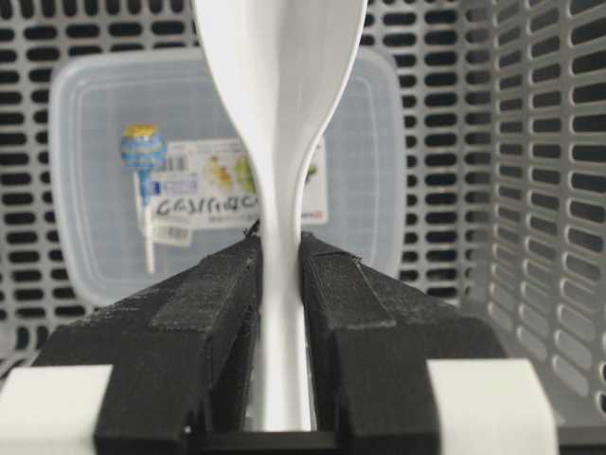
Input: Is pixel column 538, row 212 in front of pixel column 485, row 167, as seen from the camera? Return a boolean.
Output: True
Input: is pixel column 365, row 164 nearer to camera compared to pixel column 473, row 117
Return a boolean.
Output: True
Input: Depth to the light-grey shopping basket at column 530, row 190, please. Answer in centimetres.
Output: 38.2
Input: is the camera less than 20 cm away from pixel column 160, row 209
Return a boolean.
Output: False
